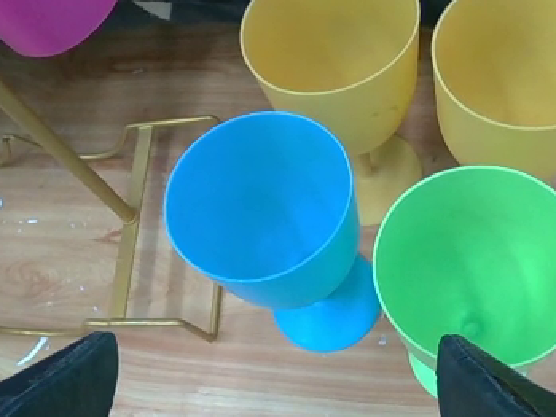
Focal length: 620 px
* **nearer item, point 42,180 vs point 330,322:** point 330,322
* **depth gap point 34,67 vs point 201,198 (millimetres):** 271
* **less depth (point 403,284 vs point 50,385):** point 50,385
* **depth to point 90,19 (millimetres):** 317
* **measured distance point 403,284 to point 34,67 (millimetres):** 433
